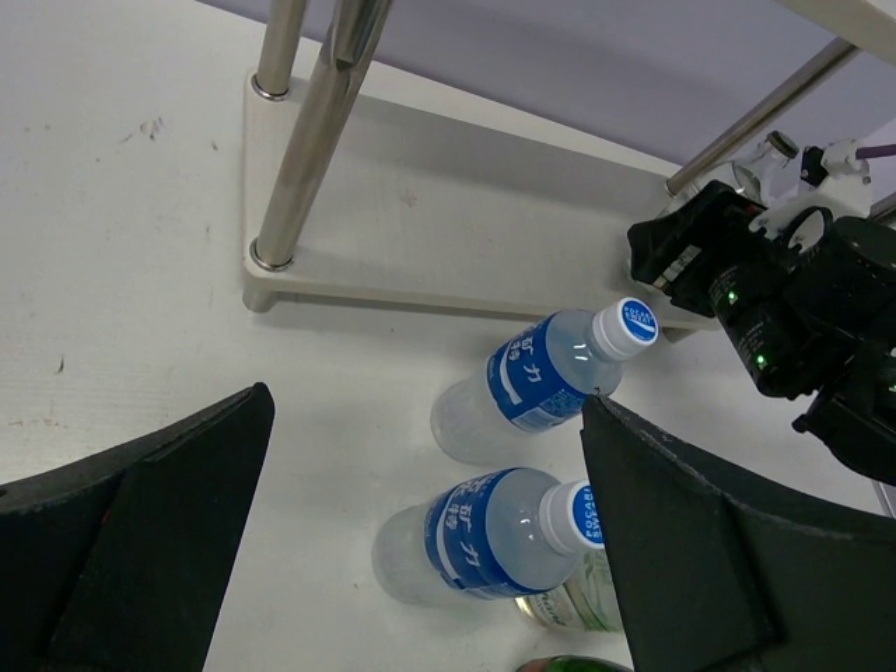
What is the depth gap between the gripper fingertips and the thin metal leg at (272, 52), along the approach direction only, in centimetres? Approximately 34.2 cm.
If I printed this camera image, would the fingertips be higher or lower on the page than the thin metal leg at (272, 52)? Lower.
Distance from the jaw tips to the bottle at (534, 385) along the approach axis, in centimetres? Approximately 11.5 cm.
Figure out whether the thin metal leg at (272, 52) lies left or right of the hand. Left.
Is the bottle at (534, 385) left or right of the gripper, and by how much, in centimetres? Right by 5.9 cm.
